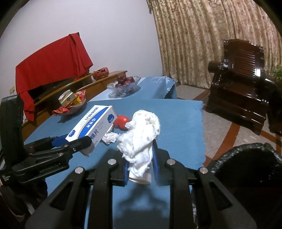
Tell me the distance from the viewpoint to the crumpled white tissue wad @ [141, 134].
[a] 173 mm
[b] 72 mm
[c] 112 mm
c
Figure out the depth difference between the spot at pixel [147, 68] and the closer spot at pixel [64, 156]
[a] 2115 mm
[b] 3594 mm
a
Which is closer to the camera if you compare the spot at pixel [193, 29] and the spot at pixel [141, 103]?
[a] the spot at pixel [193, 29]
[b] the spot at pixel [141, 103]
b
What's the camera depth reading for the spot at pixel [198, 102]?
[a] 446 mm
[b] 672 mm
a
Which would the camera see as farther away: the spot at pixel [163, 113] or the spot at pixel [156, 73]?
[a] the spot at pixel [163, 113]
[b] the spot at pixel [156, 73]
b
